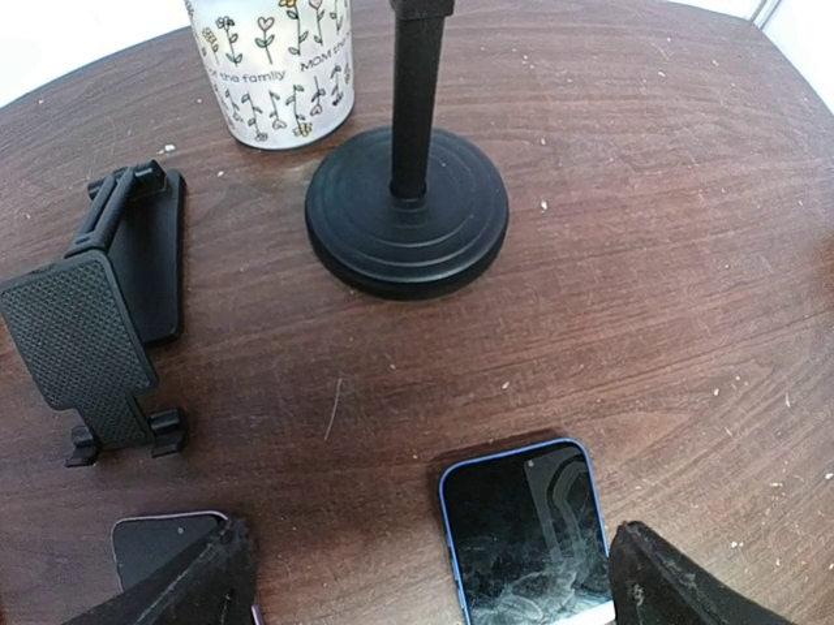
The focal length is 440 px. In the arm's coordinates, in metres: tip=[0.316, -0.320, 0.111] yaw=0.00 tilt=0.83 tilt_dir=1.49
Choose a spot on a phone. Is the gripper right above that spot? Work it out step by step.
Phone: pixel (525, 530)
Spot straight below the gripper: (414, 527)
Offset right in the picture ≈ 0.050 m
Offset up in the picture ≈ -0.002 m
Picture right, in the arm's axes = (cos(yaw), sin(yaw)) = (cos(0.00), sin(0.00)) = (1.000, 0.000)
Picture up, in the arm's axes = (-sin(yaw), cos(yaw)) = (0.000, 1.000)
Move = offset right × picture right + offset up × picture up = 0.050 × (1.000, 0.000) + (-0.002) × (0.000, 1.000) = (0.050, -0.002) m
New position = tip + move = (0.316, -0.320) + (0.050, -0.002) = (0.366, -0.322) m
Distance to move = √(0.050² + (-0.002)²) = 0.050 m
Lined up (within 0.02 m)? 0.050 ≥ 0.02, so no
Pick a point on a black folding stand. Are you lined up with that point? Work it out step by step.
Black folding stand: pixel (82, 315)
Spot straight below the gripper: (414, 527)
Offset right in the picture ≈ -0.143 m
Offset up in the picture ≈ 0.071 m
Picture right, in the arm's axes = (cos(yaw), sin(yaw)) = (cos(0.00), sin(0.00)) = (1.000, 0.000)
Picture up, in the arm's axes = (-sin(yaw), cos(yaw)) = (0.000, 1.000)
Move = offset right × picture right + offset up × picture up = -0.143 × (1.000, 0.000) + 0.071 × (0.000, 1.000) = (-0.143, 0.071) m
New position = tip + move = (0.316, -0.320) + (-0.143, 0.071) = (0.173, -0.249) m
Distance to move = √((-0.143)² + 0.071²) = 0.160 m
Lined up (within 0.02 m)? 0.160 ≥ 0.02, so no
